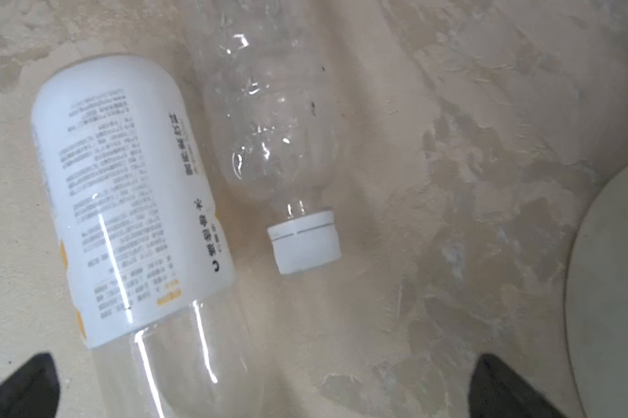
**From the camera's view, which side of the white cap near (307, 247) should I push, left or right, to slide it away from the white bottle near (149, 269)?**
left

**If the white bottle near (149, 269) is pushed straight away from the white cap near (307, 247), which way does the white bottle near (149, 269) slide in the image, right or left?**
left

